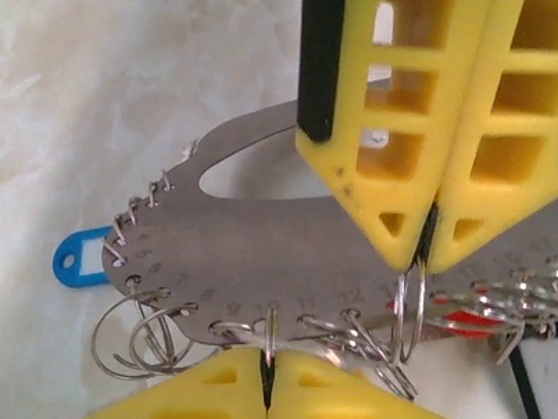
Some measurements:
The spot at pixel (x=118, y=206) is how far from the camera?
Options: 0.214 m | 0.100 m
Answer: 0.214 m
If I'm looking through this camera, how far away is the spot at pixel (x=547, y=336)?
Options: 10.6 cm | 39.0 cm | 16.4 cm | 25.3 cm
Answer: 16.4 cm
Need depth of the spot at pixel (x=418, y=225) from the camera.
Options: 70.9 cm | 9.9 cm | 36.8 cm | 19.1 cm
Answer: 9.9 cm
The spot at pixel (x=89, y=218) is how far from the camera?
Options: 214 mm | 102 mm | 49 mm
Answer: 214 mm
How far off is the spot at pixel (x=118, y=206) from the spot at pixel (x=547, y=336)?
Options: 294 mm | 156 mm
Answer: 156 mm
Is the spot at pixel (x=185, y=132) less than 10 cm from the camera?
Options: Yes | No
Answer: No
